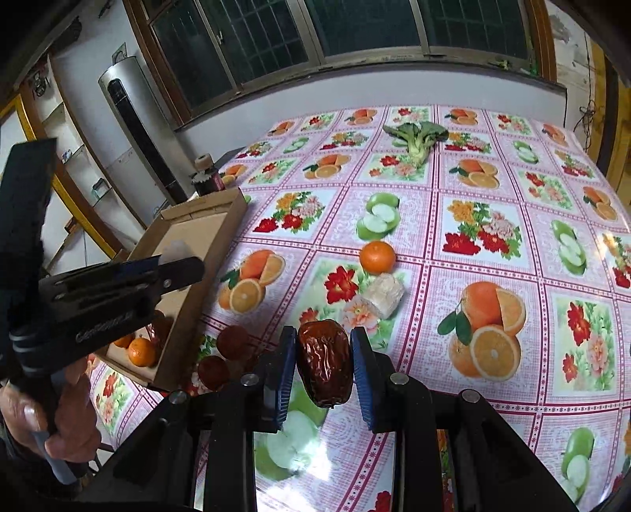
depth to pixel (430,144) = 33.6cm.
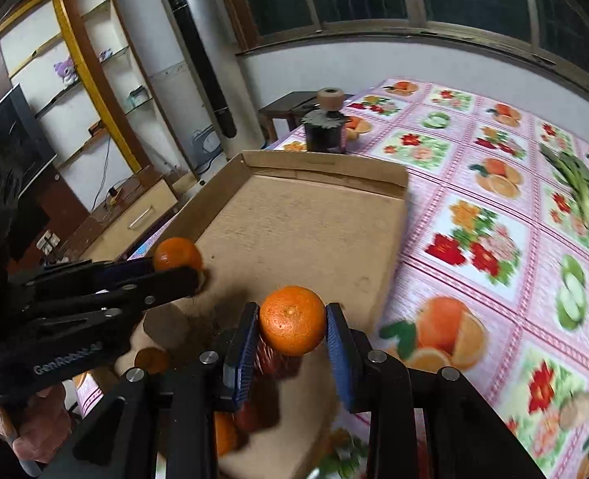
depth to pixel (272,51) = 143.1cm.
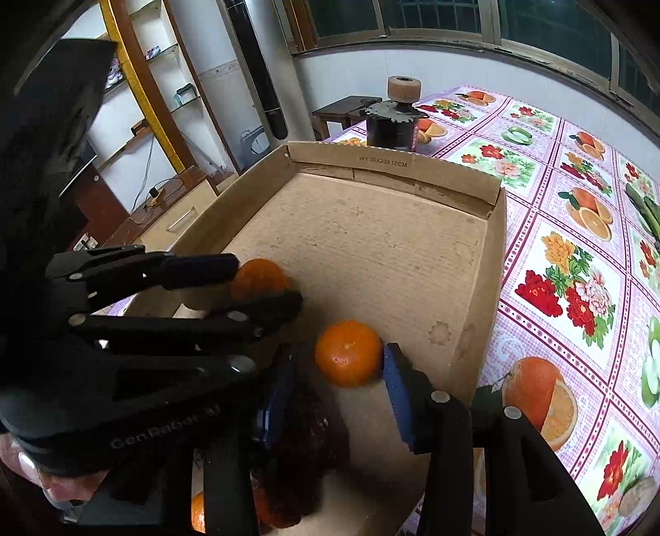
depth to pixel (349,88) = 133.4cm.
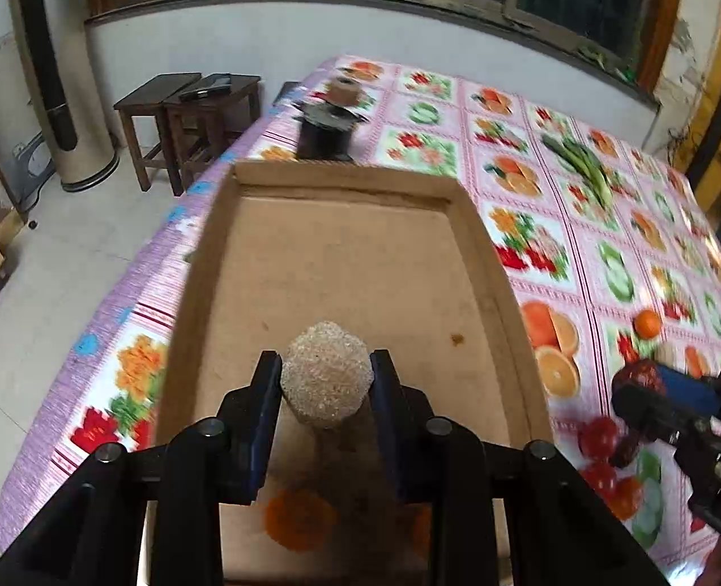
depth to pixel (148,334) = 20.0cm.
